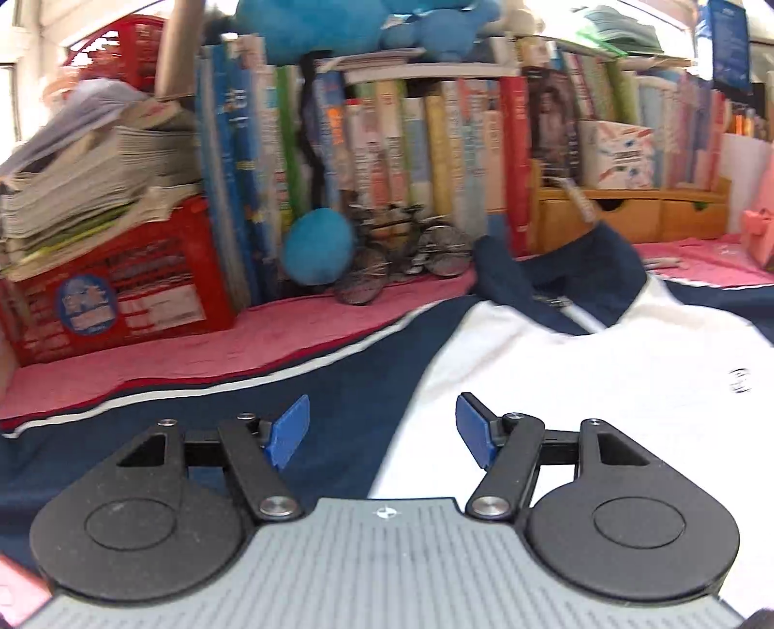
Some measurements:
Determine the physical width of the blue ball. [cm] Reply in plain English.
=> The blue ball is roughly 6.9 centimeters across.
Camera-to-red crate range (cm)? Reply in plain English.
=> In camera coordinates, the red crate has a depth of 31.5 centimeters.
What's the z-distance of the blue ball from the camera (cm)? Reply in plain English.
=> The blue ball sits 33.3 centimeters from the camera.
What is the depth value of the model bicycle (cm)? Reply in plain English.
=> The distance between the lens and the model bicycle is 39.4 centimeters.
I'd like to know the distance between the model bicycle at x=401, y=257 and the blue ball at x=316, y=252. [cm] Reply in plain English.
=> The 3D distance between the model bicycle and the blue ball comes to 10.2 centimeters.
